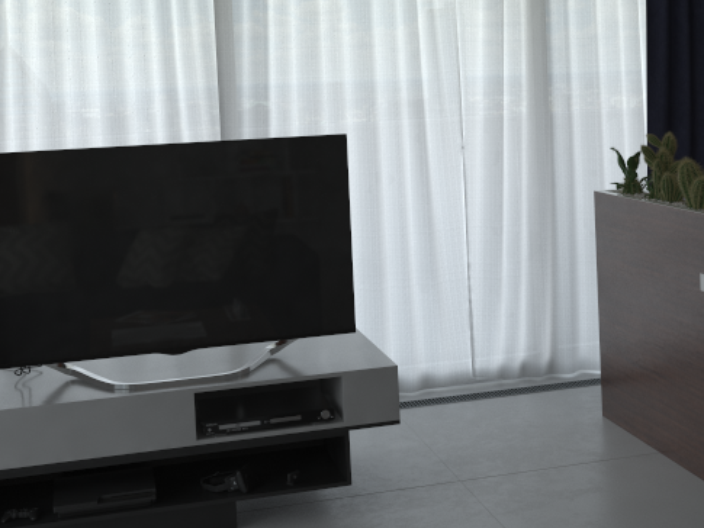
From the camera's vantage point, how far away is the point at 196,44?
570 cm

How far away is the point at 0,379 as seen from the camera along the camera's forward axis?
4619 mm

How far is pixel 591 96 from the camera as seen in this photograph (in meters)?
6.01

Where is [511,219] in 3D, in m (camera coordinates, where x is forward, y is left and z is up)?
(6.05, -0.76, 0.21)

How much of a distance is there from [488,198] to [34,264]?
238cm

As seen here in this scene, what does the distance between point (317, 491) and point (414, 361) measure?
136cm

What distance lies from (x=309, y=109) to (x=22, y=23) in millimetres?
1260

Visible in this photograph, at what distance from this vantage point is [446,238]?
6010 mm

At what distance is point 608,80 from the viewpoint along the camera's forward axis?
6.07 meters

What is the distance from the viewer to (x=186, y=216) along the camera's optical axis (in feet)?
14.5

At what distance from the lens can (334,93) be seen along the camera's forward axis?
5.79 meters

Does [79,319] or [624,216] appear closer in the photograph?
[79,319]

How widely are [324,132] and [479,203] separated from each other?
82 cm

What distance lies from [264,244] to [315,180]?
0.28 meters

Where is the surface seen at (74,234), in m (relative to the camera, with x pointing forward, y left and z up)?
(4.36, 0.90, 0.10)

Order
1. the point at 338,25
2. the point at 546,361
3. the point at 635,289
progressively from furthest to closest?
the point at 546,361, the point at 338,25, the point at 635,289

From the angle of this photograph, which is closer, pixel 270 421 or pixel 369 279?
pixel 270 421

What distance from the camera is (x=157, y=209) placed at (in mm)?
4402

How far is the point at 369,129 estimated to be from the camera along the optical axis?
581 cm

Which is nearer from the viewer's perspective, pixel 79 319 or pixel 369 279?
pixel 79 319

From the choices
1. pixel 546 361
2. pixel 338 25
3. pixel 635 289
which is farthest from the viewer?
pixel 546 361

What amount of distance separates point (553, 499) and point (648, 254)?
1013 mm

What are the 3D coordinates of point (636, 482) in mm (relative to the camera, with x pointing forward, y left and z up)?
(4602, -1017, -780)
